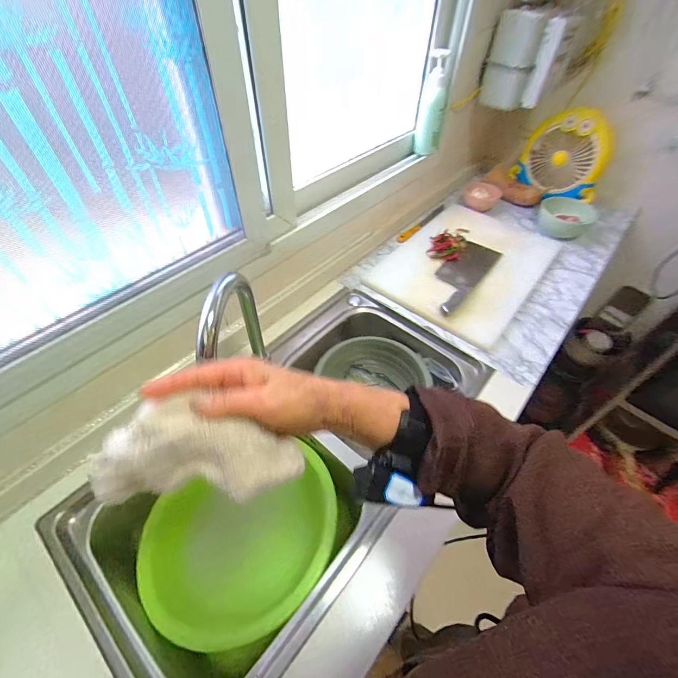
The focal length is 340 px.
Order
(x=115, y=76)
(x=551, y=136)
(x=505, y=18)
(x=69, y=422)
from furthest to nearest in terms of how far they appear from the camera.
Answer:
1. (x=551, y=136)
2. (x=505, y=18)
3. (x=69, y=422)
4. (x=115, y=76)

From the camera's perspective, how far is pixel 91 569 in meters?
0.49

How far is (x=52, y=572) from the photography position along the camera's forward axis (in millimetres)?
468

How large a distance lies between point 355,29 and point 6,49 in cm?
73.7

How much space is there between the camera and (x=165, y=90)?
426mm

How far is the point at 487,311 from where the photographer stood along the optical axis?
0.80 m

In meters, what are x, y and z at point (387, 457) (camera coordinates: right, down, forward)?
(0.042, 0.104, 0.296)

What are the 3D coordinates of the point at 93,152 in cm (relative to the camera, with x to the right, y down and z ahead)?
(-29.0, -21.9, 40.0)

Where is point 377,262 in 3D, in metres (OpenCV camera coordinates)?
(0.106, -0.207, 0.922)

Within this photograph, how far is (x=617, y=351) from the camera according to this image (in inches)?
47.41

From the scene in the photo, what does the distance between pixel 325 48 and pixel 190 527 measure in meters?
1.05

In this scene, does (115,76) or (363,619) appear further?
(363,619)

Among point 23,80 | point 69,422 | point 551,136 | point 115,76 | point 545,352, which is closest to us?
point 23,80

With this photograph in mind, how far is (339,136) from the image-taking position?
0.93 m

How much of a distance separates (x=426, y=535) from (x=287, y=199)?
63.1 centimetres

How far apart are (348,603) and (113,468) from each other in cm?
43.8

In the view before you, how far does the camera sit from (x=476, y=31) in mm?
873

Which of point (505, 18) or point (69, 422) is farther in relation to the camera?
point (505, 18)

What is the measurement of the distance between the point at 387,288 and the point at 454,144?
1.890ft

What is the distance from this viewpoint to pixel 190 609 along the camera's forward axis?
50.9 cm

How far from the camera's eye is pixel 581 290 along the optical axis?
33.72 inches

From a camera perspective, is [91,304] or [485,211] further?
[485,211]

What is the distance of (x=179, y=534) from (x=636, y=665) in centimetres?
61.0
